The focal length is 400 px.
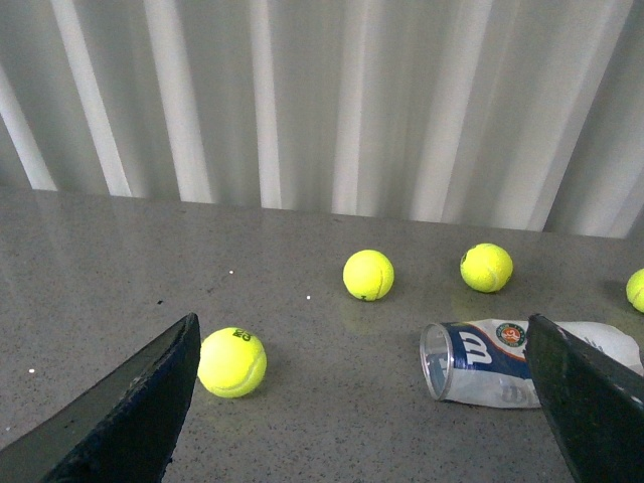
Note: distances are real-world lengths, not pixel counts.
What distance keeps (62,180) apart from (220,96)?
37.8 centimetres

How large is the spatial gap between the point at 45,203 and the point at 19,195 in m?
0.072

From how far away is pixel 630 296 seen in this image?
55.1 centimetres

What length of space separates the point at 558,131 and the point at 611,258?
0.772 ft

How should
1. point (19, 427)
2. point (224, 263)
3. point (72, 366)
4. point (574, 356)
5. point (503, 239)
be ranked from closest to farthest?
point (574, 356) < point (19, 427) < point (72, 366) < point (224, 263) < point (503, 239)

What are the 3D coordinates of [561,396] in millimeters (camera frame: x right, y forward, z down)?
(52, 86, 32)

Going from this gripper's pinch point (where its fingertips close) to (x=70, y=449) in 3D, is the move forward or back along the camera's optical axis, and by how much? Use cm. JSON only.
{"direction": "back", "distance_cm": 4.3}

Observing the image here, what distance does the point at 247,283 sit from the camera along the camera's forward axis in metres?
0.561

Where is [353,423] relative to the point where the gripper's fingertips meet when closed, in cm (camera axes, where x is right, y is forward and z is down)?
(2.2, 28.2, 14.7)

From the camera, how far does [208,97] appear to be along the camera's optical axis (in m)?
0.662

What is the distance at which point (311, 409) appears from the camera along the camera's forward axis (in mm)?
393

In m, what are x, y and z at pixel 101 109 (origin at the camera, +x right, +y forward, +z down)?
(-0.367, 0.664, -0.231)

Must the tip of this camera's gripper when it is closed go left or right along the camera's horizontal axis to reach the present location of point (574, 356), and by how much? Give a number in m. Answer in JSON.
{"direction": "right", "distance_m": 0.043}

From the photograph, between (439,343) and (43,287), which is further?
(43,287)

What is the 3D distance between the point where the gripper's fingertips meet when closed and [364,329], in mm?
403

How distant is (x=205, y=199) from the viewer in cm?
76.3

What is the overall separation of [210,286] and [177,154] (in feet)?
0.978

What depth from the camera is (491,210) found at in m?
0.745

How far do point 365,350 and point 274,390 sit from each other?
117mm

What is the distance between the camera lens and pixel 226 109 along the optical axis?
686 mm

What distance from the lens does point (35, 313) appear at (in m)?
0.487

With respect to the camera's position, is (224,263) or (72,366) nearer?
(72,366)

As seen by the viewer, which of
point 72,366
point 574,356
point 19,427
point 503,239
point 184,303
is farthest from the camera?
point 503,239

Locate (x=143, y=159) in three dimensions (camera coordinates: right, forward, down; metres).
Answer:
(-0.333, 0.747, -0.165)

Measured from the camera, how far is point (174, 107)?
0.664 meters

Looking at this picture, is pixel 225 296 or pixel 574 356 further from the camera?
pixel 225 296

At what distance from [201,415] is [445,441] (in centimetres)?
23.1
